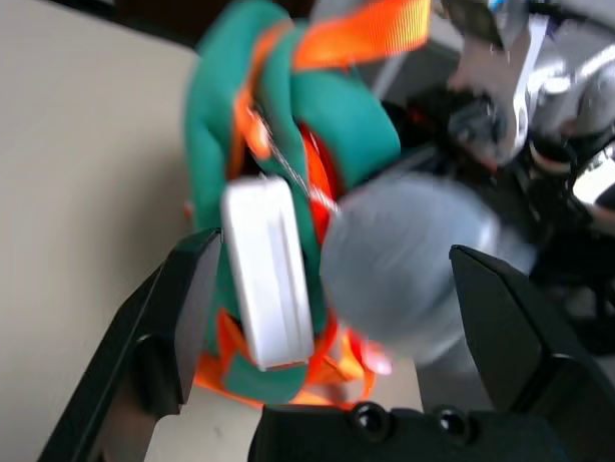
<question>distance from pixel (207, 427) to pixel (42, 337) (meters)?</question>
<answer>0.146 m</answer>
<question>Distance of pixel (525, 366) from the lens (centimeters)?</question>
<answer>8.5 cm</answer>
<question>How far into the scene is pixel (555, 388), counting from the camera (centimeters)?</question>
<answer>8.0 cm</answer>
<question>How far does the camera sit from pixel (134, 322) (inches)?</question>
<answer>3.1 in</answer>
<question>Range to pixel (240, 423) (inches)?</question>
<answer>12.8 in</answer>
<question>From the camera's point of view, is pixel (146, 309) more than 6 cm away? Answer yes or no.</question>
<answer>yes</answer>
